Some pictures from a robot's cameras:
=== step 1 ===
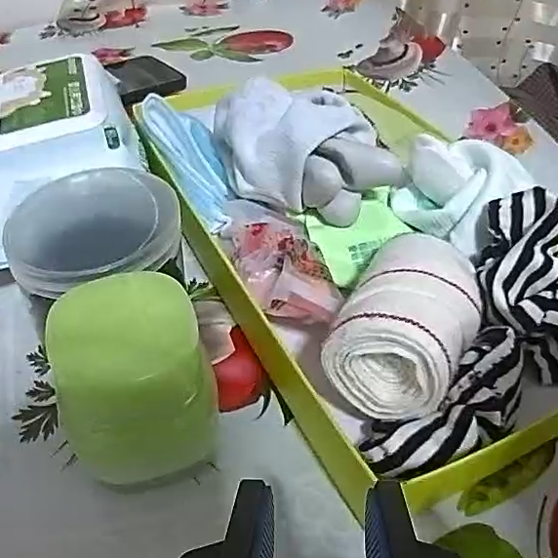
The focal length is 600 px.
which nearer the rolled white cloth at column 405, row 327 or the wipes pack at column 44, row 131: the rolled white cloth
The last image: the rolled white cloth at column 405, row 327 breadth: 44 millimetres
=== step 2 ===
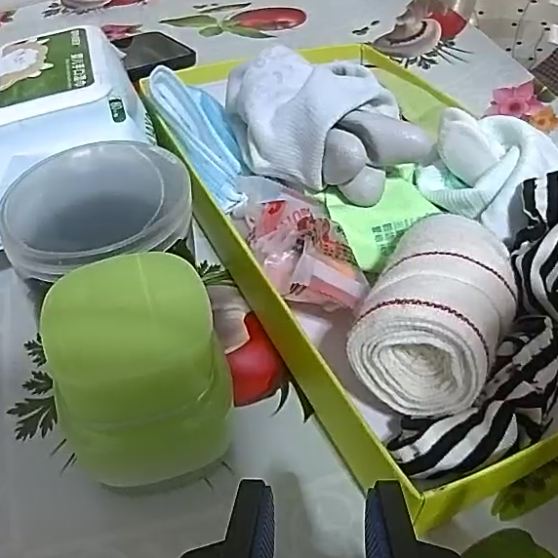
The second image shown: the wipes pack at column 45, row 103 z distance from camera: 231 millimetres
